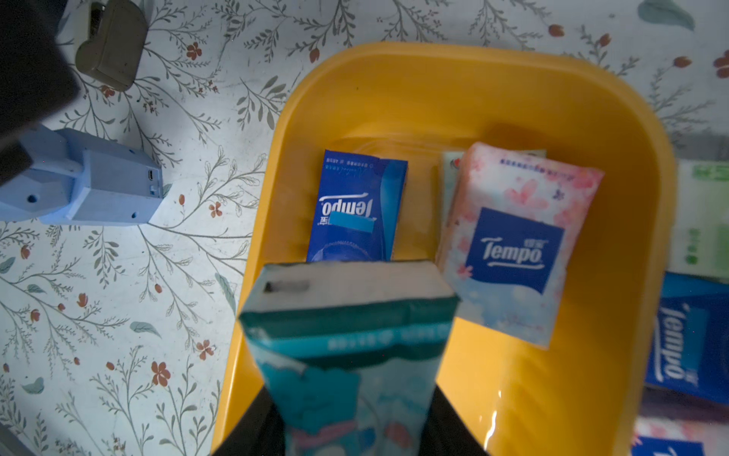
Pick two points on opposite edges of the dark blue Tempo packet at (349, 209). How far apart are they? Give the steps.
Physical span ≈ 4.7 cm
Endpoints: (316, 204), (397, 218)
Span in the image = sqrt((397 - 316)^2 + (218 - 204)^2) = 82 px
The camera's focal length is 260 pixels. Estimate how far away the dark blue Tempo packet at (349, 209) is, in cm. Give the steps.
Depth = focal length * physical span / span in the image = 260 * 4.7 / 82 = 14.9 cm
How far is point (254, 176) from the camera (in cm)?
19.6
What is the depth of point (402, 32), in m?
0.180
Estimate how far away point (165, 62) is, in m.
0.215
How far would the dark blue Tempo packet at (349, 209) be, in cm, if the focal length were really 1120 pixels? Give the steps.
Depth = focal length * physical span / span in the image = 1120 * 4.7 / 82 = 64.2 cm
